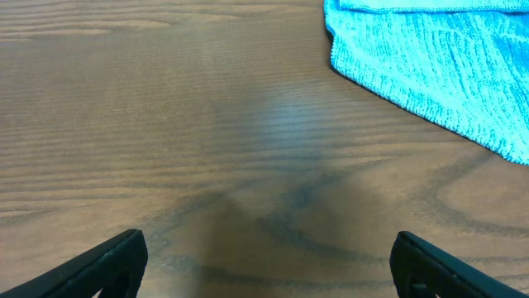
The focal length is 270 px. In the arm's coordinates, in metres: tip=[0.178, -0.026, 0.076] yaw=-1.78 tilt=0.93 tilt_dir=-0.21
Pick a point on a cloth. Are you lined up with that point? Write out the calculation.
Cloth: at (441, 61)
Spot straight below the gripper: (263, 263)
Gap right in the picture ≈ 0.167 m
Gap up in the picture ≈ 0.178 m
Picture right, in the arm's axes = (cos(yaw), sin(yaw)) = (cos(-1.78), sin(-1.78)) = (-0.208, -0.978)
Picture up, in the arm's axes = (-sin(yaw), cos(yaw)) = (0.978, -0.208)
Move = gap right · picture right + gap up · picture up = 0.167 · (-0.208, -0.978) + 0.178 · (0.978, -0.208) = (0.139, -0.200) m
Goal = tip + move = (0.178, -0.026) + (0.139, -0.200) = (0.317, -0.226) m
Length of the move = √(0.139² + (-0.200)²) = 0.244 m
Lined up (within 0.02 m)? 0.244 ≥ 0.02, so no
